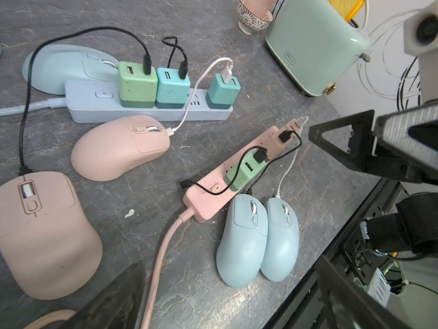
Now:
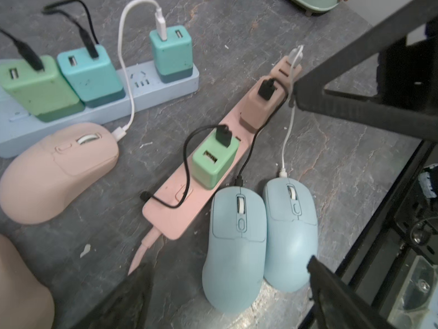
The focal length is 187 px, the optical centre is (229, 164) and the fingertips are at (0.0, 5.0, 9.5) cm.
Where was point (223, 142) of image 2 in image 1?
[258, 160]
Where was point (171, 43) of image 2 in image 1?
[228, 86]
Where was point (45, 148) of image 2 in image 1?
[125, 125]
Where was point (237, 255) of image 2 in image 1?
[250, 241]
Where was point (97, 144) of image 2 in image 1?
[159, 135]
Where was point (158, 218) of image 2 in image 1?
[198, 200]
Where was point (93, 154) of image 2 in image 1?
[156, 141]
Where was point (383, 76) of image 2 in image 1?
[357, 144]
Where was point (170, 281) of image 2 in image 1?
[191, 253]
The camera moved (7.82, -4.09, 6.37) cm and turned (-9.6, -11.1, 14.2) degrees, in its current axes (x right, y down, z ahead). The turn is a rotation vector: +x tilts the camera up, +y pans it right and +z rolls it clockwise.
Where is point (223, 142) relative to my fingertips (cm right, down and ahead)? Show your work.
Match in image 1: (258, 160)
Lens distortion: small
Without the rotation = (258, 160) rotated by (9.6, 11.1, -14.2) degrees = (291, 115)
Parallax in x = 291 - 223 = 68 px
Pixels from centre = 291 - 229 = 62 px
Depth = (focal length · move right - pixels from centre · move ahead) / parallax = (187 · 7.82 - 62 · 6.37) / 68 = (1462.34 - 394.94) / 68 = 1067.4 / 68 = 15.7 cm
Right of the camera = (x - centre x) · depth / focal length = (223 - 229) · 15.7 / 187 = -0.5 cm
Down from the camera = (y - centre y) · depth / focal length = (142 - 164) · 15.7 / 187 = -1.8 cm
From the fingertips = (right, down, depth) - fingertips = (-0.5, -1.8, 15.7) - (0.0, 5.0, 9.5) = (-0.5, -6.8, 6.2) cm
Between the fingers? no
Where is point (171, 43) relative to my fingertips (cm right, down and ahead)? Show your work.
Match in image 1: (228, 86)
Lens distortion: small
Without the rotation = (228, 86) rotated by (9.6, 11.1, -14.2) degrees = (241, 44)
Parallax in x = 241 - 171 = 70 px
Pixels from centre = 241 - 229 = 12 px
Depth = (focal length · move right - pixels from centre · move ahead) / parallax = (187 · 7.82 - 12 · 6.37) / 70 = (1462.34 - 76.44) / 70 = 1385.9 / 70 = 19.8 cm
Right of the camera ≈ -6.2 cm
Down from the camera ≈ -12.1 cm
From the fingertips = (right, down, depth) - fingertips = (-6.2, -12.1, 19.8) - (0.0, 5.0, 9.5) = (-6.2, -17.1, 10.3) cm
Between the fingers? no
